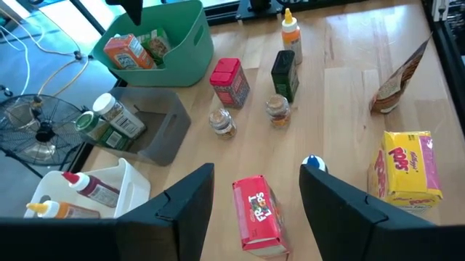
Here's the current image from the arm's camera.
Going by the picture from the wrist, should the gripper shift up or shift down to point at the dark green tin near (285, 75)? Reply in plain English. Needs to go up.
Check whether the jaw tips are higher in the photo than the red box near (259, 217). Yes.
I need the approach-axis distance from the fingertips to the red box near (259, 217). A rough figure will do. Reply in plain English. Estimated 0.10 metres.
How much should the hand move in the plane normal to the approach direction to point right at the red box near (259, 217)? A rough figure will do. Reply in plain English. 0.01 metres to the right and 0.11 metres down to line up with the red box near (259, 217).
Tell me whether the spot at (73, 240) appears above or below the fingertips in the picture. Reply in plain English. The spot at (73, 240) appears below the fingertips in the picture.
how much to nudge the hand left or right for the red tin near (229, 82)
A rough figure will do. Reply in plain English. Estimate: 0.02 metres to the left.
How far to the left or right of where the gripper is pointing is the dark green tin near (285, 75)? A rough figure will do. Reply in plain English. Approximately 0.08 metres to the right.
